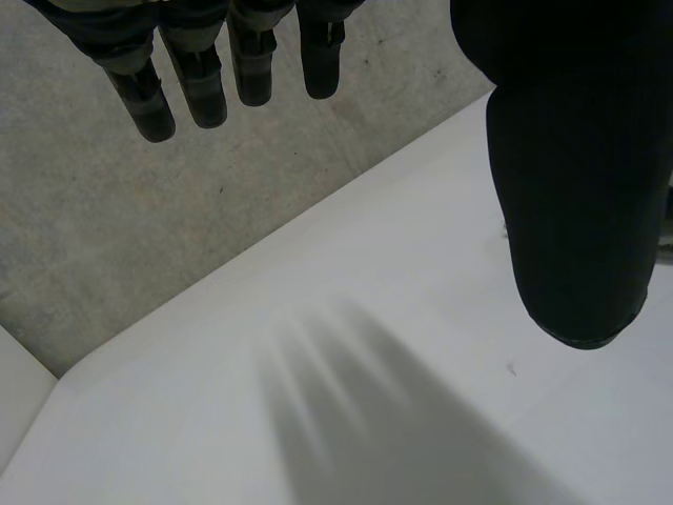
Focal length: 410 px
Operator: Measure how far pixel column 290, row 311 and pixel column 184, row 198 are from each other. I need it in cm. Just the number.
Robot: 33.4
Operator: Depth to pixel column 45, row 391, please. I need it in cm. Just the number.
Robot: 55.6
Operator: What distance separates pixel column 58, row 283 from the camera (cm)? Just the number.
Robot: 59.1
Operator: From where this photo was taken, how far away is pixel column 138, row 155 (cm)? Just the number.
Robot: 58.8
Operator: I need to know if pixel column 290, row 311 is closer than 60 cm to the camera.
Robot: Yes
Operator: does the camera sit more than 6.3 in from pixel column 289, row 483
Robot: Yes
